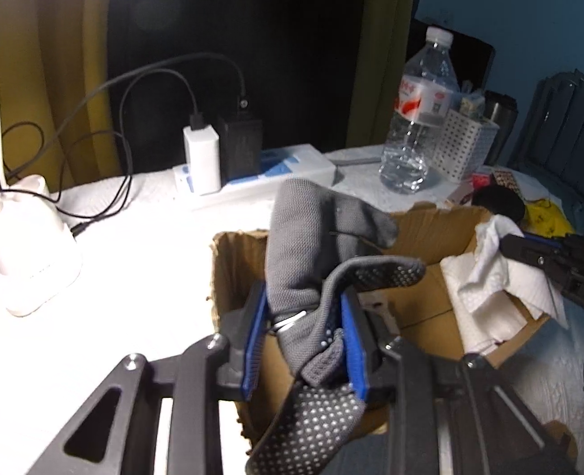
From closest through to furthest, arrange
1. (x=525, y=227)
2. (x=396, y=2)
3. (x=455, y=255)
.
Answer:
(x=455, y=255) → (x=525, y=227) → (x=396, y=2)

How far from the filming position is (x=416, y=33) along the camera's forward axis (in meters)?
1.12

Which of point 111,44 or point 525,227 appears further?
point 111,44

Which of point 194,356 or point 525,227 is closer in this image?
point 194,356

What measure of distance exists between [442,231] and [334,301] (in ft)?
0.57

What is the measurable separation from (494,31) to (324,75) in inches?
61.31

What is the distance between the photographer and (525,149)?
1.36 meters

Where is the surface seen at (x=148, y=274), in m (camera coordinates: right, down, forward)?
(-0.123, 0.033, 0.211)

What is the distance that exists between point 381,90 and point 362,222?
3.091ft

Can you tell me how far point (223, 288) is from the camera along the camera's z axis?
0.16 metres

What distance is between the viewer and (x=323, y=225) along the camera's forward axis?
117mm

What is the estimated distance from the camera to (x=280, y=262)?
0.366ft

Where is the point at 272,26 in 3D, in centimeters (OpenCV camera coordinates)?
(-5.9, -58.5, 60.1)

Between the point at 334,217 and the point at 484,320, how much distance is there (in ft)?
0.56

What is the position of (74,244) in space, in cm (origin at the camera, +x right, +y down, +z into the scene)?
(-21.4, 1.0, 20.9)

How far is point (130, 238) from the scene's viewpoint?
9.25 inches

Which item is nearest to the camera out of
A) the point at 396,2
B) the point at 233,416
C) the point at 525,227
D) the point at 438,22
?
the point at 233,416

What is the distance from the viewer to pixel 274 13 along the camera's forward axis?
57.4cm

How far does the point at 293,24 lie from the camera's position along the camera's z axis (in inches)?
24.60

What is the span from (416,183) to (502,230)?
18.9cm

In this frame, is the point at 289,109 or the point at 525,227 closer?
the point at 525,227

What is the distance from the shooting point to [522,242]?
0.495 ft

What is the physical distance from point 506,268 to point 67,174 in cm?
57.8
